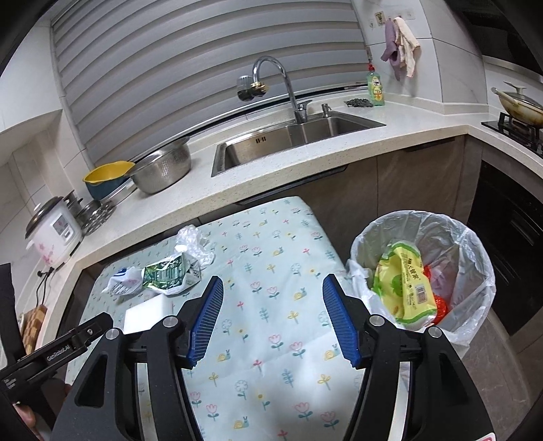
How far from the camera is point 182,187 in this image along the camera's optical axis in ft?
1.914

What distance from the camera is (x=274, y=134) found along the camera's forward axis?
0.888 m

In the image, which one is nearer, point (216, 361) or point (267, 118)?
point (216, 361)

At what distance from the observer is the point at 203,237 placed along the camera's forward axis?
0.437m

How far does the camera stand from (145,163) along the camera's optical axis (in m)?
0.690

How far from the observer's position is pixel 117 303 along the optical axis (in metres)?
0.378

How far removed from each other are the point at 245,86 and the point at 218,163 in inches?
11.48

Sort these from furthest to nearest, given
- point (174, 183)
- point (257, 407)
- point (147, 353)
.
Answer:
1. point (174, 183)
2. point (257, 407)
3. point (147, 353)

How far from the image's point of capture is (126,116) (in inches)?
30.01

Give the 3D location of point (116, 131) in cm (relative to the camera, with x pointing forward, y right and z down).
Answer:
(78.6, -81.6, -50.6)

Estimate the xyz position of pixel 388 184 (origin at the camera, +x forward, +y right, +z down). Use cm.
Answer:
(57.3, 35.8, -13.4)

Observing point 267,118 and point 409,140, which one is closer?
point 409,140

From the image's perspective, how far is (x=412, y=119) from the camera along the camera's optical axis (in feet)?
1.854

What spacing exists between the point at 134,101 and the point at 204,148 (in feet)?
1.554

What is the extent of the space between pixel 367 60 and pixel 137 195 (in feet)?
4.495

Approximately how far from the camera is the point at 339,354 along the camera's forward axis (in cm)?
20.0

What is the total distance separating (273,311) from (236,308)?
0.058m
